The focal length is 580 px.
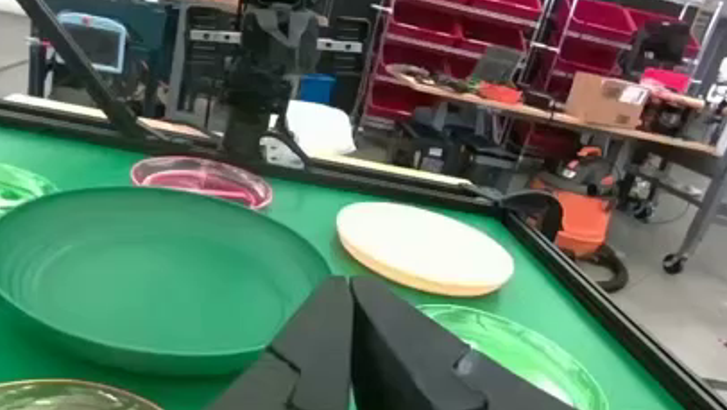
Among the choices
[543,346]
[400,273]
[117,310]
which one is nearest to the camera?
[117,310]

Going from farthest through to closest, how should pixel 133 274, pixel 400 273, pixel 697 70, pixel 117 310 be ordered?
pixel 697 70, pixel 400 273, pixel 133 274, pixel 117 310

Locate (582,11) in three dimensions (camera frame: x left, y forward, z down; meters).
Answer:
(-1.416, 3.982, -1.266)

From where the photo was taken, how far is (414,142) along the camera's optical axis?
9.752ft

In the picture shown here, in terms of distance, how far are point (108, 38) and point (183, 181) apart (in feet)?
6.868

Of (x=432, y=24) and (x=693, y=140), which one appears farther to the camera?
(x=432, y=24)

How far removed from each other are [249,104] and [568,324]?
429 mm

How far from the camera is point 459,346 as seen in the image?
7.8 centimetres

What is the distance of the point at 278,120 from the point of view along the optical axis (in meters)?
0.747

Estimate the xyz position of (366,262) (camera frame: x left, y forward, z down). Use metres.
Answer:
(-0.001, 0.548, 0.053)

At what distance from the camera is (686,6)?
14.649ft

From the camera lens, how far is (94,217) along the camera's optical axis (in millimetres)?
460

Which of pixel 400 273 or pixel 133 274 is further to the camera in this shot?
pixel 400 273

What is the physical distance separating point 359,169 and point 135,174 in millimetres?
312

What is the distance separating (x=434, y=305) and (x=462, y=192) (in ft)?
1.101

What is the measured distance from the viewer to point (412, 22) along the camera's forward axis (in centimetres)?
399.7

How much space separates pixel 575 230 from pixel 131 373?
2864 millimetres

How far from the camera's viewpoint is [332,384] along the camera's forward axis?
0.218ft

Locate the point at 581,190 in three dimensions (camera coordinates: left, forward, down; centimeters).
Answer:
(-104.5, 298.2, -7.1)

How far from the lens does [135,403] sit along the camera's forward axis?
0.284 metres

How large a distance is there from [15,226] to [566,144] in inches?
132.64

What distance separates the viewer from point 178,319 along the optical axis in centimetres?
39.5

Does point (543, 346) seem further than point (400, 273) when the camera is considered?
No
